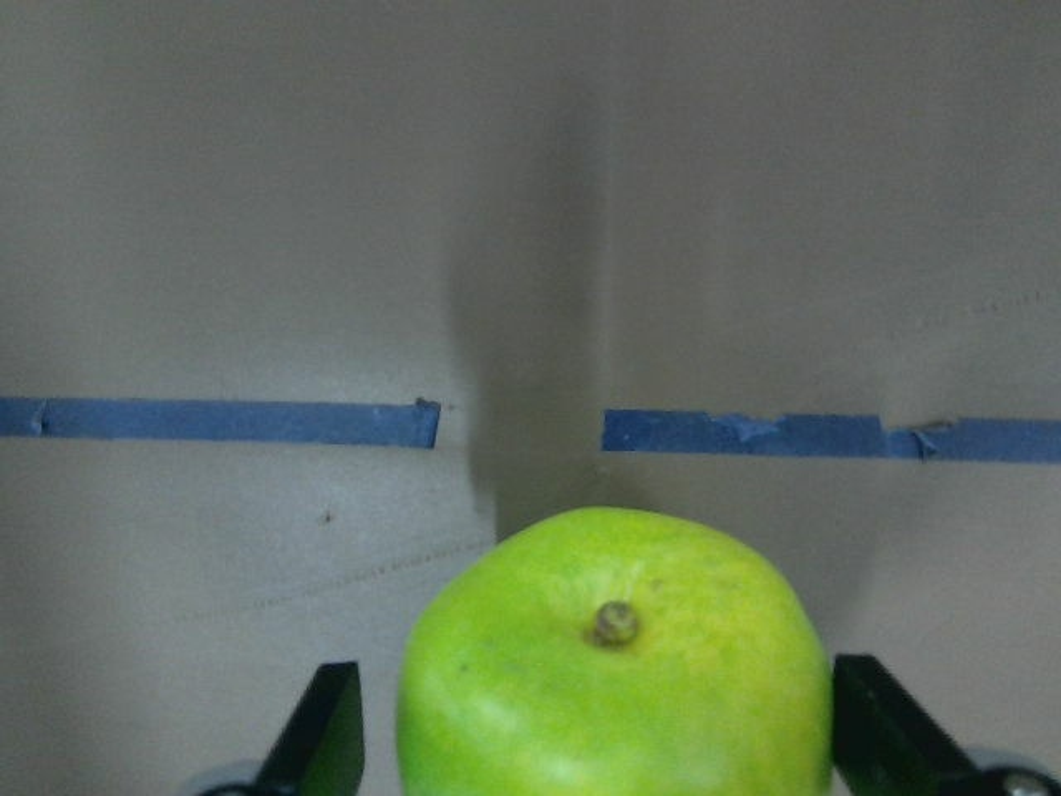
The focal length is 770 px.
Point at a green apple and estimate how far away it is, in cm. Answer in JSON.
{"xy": [620, 654], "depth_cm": 12.9}
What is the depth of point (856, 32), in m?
0.14
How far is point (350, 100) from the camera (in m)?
0.15
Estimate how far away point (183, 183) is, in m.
0.16
